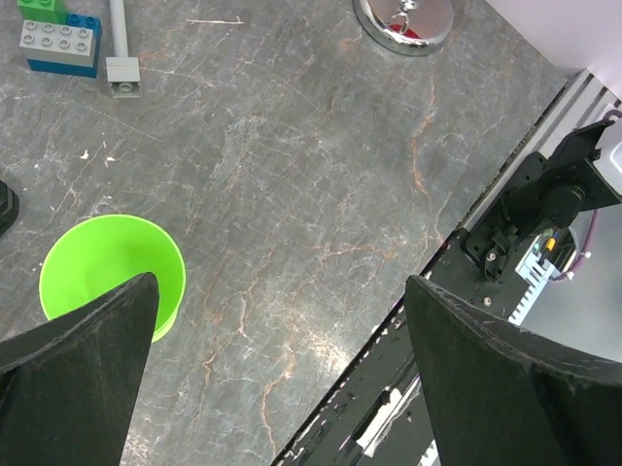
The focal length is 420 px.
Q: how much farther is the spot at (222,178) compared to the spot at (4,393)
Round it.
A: 39 centimetres.
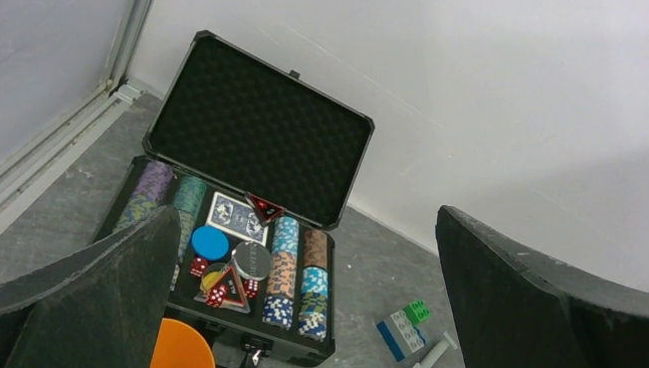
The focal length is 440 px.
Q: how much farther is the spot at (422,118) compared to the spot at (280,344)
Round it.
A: 24 centimetres.
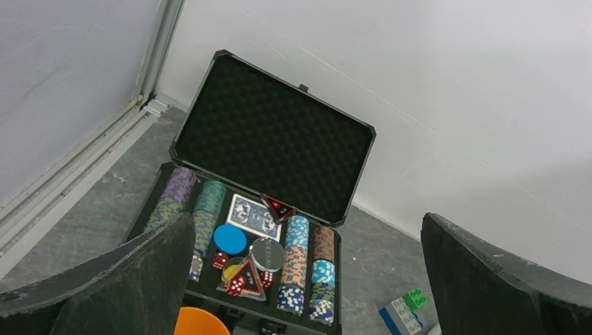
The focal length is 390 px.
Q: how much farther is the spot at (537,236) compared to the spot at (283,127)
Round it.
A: 15 centimetres.
